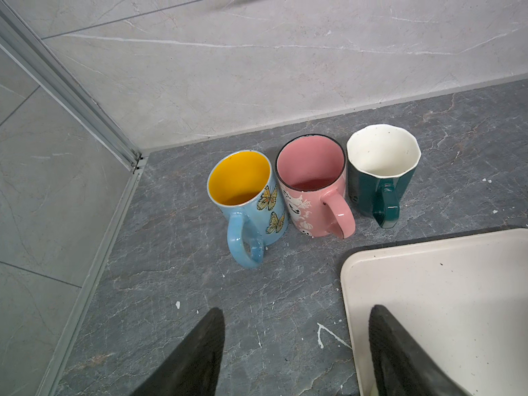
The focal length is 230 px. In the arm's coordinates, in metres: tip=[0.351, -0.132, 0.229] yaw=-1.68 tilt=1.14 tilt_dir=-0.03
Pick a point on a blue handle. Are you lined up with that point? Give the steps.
Blue handle: at (250, 261)
Spot straight below the gripper: (325, 364)
Offset right in the image ~ -0.080 m
Offset up in the image ~ 0.093 m
Image right, in the arm's axes = (cos(yaw), sin(yaw)) = (cos(-1.68), sin(-1.68)) = (-0.109, -0.994)
Image up, in the arm's axes = (-sin(yaw), cos(yaw)) = (0.994, -0.109)
Move = offset right * image right + offset up * image up = -0.080 * (-0.109, -0.994) + 0.093 * (0.994, -0.109) = (0.101, 0.069) m
Target = tip + move = (0.351, -0.132) + (0.101, 0.069) = (0.452, -0.063) m
Distance to move = sqrt(0.101**2 + 0.069**2) = 0.122 m
Lined up (within 0.02 m)? 0.122 >= 0.02, so no
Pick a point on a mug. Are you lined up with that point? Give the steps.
Mug: at (241, 184)
Spot straight below the gripper: (325, 364)
Offset right in the image ~ -0.101 m
Offset up in the image ~ 0.199 m
Image right, in the arm's axes = (cos(yaw), sin(yaw)) = (cos(-1.68), sin(-1.68)) = (-0.109, -0.994)
Image up, in the arm's axes = (-sin(yaw), cos(yaw)) = (0.994, -0.109)
Move = offset right * image right + offset up * image up = -0.101 * (-0.109, -0.994) + 0.199 * (0.994, -0.109) = (0.209, 0.079) m
Target = tip + move = (0.351, -0.132) + (0.209, 0.079) = (0.560, -0.053) m
Distance to move = sqrt(0.209**2 + 0.079**2) = 0.223 m
Lined up (within 0.02 m)? 0.223 >= 0.02, so no
